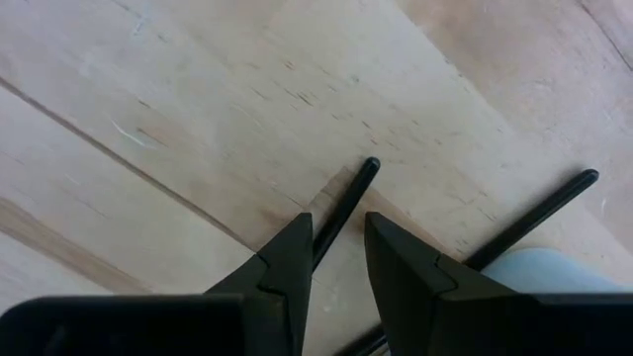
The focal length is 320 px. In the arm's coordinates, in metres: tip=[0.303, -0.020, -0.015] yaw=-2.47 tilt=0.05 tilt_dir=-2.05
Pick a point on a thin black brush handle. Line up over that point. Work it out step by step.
Thin black brush handle: pixel (346, 209)
Going straight down, the gripper lands at: (346, 230)
Offset right in the picture: about -0.001 m
Offset up in the picture: about 0.008 m
Picture right, in the arm's axes = (cos(yaw), sin(yaw)) = (cos(-2.47), sin(-2.47)) = (-0.783, -0.622)
Picture up, in the arm's axes = (-sin(yaw), cos(yaw)) = (0.622, -0.783)
Move = offset right * picture right + offset up * picture up = -0.001 * (-0.783, -0.622) + 0.008 * (0.622, -0.783) = (0.006, -0.006) m
Goal = tip + move = (0.303, -0.020) + (0.006, -0.006) = (0.309, -0.026) m
Length of the move = sqrt(0.006^2 + (-0.006)^2) = 0.008 m
Lined up to begin with (within 0.02 m)? 0.008 < 0.02, so yes
